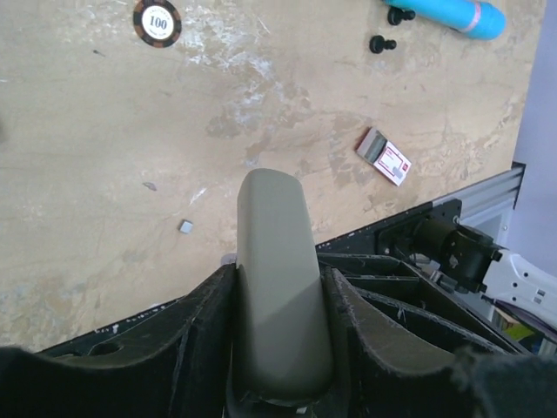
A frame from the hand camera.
camera depth of pixel (203, 109): 376 millimetres
pixel (218, 135) z distance from camera: 395 millimetres
range to pixel (251, 333): 117 millimetres
camera depth of pixel (231, 391): 116 millimetres
